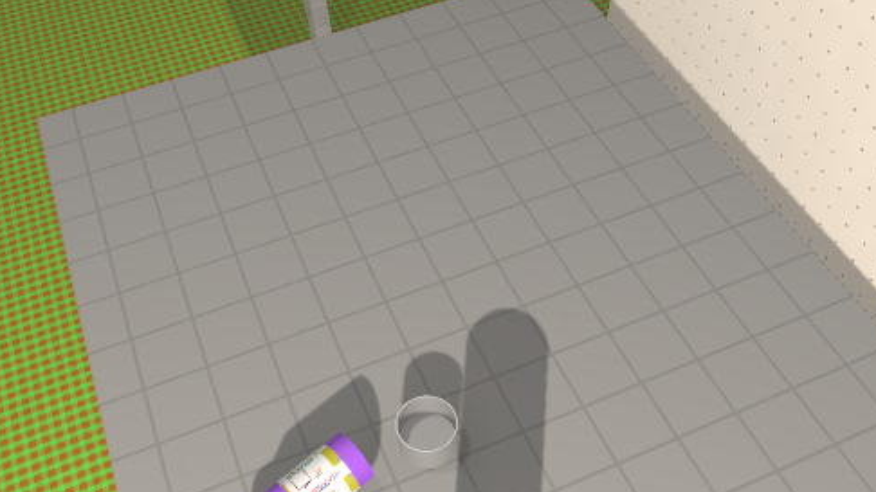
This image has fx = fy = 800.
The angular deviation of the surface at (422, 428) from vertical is 90 degrees.
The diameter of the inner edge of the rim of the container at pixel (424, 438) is 2 in.
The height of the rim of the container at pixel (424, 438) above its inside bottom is 1 in.
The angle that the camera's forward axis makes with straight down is 39 degrees.
